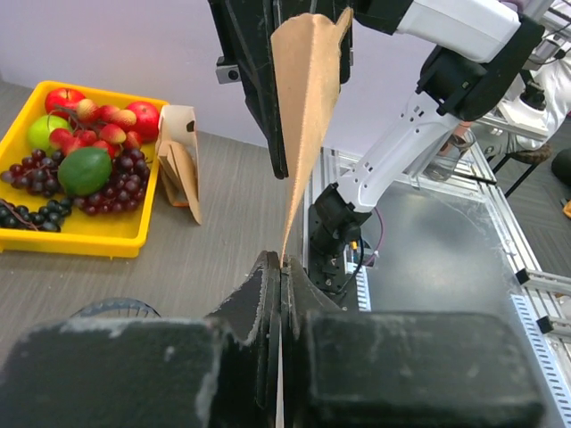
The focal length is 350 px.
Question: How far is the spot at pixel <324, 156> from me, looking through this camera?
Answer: approximately 877 mm

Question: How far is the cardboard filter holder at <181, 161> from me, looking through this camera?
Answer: approximately 639 mm

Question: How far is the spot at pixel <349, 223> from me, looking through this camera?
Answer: approximately 577 mm

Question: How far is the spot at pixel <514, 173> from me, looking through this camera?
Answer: approximately 2404 mm

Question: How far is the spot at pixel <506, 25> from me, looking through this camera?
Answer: approximately 355 mm

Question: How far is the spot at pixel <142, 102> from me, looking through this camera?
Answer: approximately 699 mm

